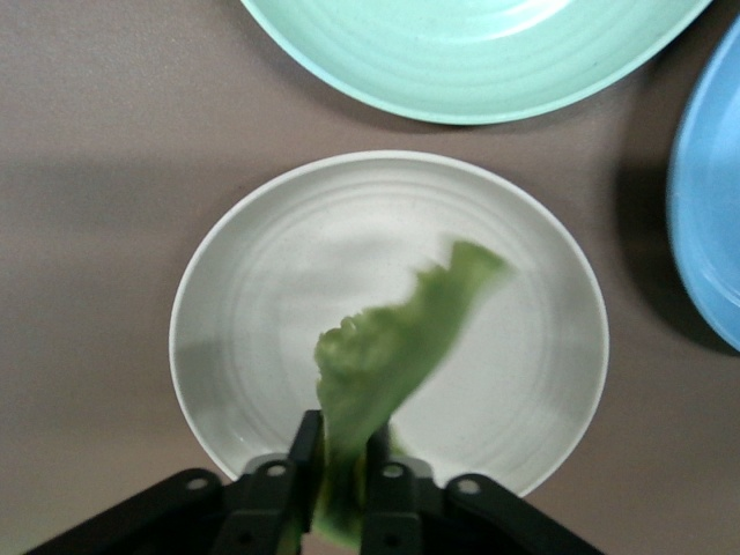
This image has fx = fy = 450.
The distance of the surface at (584, 478) from the lettuce seen at (392, 347) is about 15.3 cm.
Seen from the camera, the lettuce seen at (392, 347) lies at a depth of 18.6 cm.
Measured from the camera, the closer of the surface at (584, 478) and the surface at (412, 281) is the surface at (412, 281).
The estimated distance from the surface at (199, 224) to the surface at (370, 52) is 10.6 cm.
The surface at (199, 224) is at a depth of 20.5 cm.
From the viewpoint of this photo, the surface at (343, 179) is 17.9 cm away.
The estimated depth of the surface at (57, 148) from the camera is 19.4 cm.
